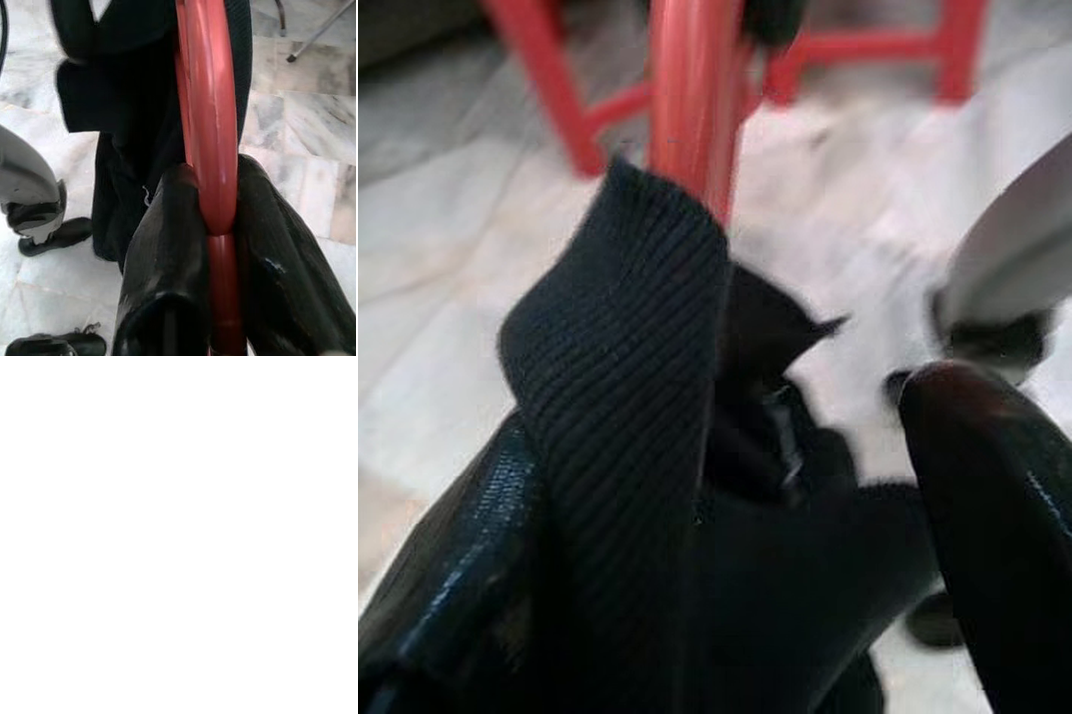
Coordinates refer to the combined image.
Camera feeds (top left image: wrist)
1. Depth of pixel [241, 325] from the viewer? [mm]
65 millimetres
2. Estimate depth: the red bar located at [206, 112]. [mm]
60 millimetres
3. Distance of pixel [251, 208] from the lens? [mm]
64 millimetres
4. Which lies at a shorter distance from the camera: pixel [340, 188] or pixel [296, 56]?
Pixel [340, 188]
